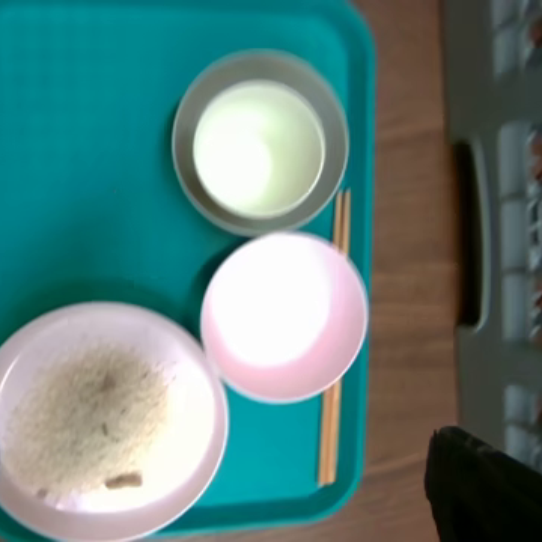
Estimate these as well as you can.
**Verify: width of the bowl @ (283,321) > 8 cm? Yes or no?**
yes

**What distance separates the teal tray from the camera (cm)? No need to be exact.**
around 36 cm

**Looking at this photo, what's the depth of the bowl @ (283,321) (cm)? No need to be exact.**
around 39 cm

